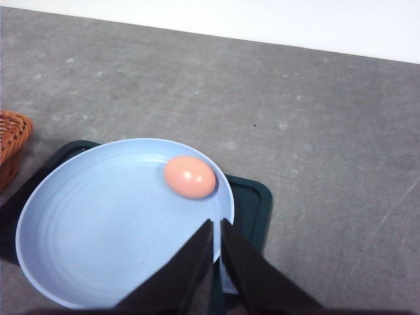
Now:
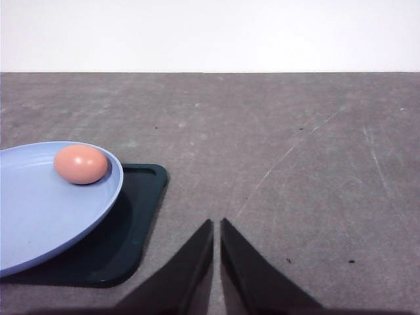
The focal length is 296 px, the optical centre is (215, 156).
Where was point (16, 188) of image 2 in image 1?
[125, 188]
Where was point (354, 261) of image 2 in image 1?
out of view
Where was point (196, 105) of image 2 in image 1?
[298, 98]
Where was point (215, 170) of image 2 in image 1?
[323, 201]
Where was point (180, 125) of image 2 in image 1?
[280, 126]
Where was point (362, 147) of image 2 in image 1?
out of view
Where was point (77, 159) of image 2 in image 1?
[186, 174]
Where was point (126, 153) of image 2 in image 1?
[225, 157]
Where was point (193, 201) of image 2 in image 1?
[301, 241]
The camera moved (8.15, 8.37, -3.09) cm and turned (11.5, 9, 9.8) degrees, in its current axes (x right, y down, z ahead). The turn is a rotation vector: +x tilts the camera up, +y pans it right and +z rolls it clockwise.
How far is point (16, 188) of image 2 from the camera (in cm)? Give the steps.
In image 1: (125, 188)
Lens distortion: small
With the camera's turn undone = (125, 188) rotated by (-11.5, -9, -9.8) degrees = (78, 276)
Parallax in y = 276 - 188 = 88 px
Pixels from centre = 276 - 156 = 120 px
Depth = (focal length · move down - pixels from centre · move ahead) / parallax = (296 · 8.37 - 120 · (-3.09)) / 88 = (2477.52 - (-370.8)) / 88 = 2848.32 / 88 = 32.4 cm
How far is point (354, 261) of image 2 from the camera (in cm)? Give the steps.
In image 1: out of view, so can't triangulate
Estimated depth ≈ 25.3 cm
